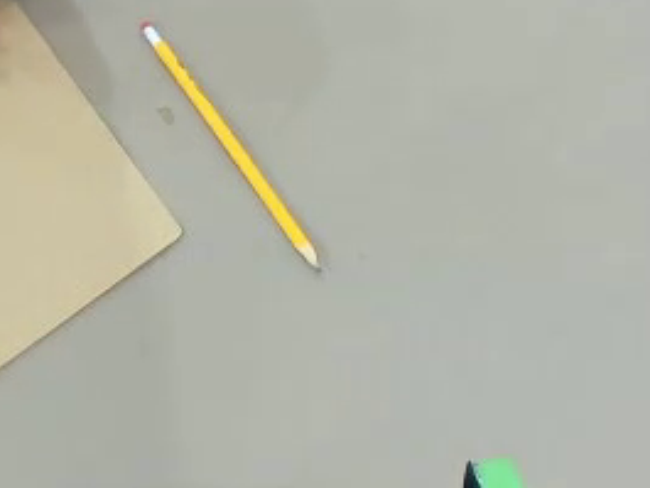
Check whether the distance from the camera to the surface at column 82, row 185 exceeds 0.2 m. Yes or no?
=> Yes
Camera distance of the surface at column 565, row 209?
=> Maybe 49.0 cm.
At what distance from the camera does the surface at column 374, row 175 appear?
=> That's 49.6 cm.
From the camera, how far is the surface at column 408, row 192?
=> Roughly 49.4 cm from the viewpoint.
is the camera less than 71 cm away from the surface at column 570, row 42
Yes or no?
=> Yes
